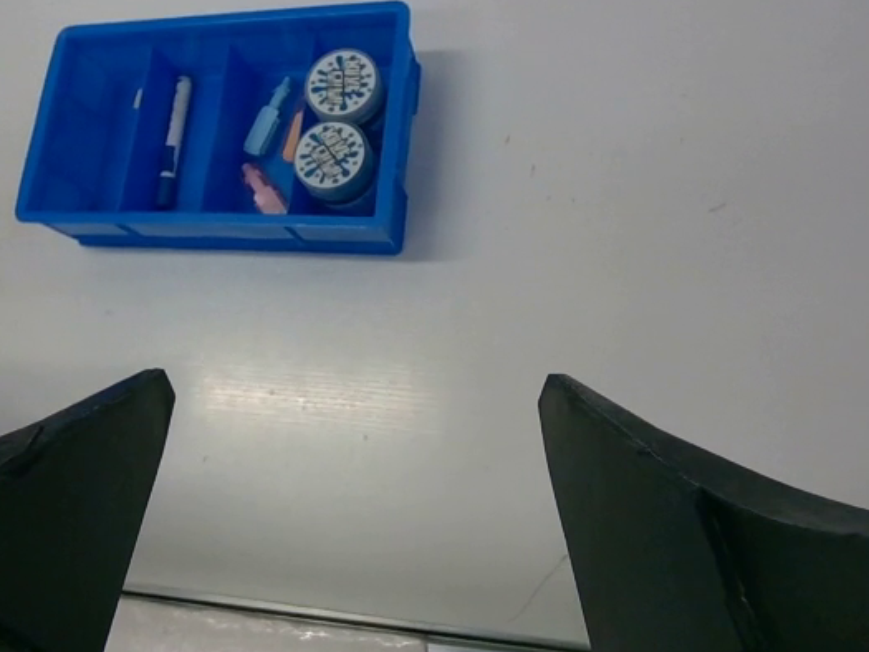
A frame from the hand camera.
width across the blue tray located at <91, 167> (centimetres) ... 20.2
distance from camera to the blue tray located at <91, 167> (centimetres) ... 64.9
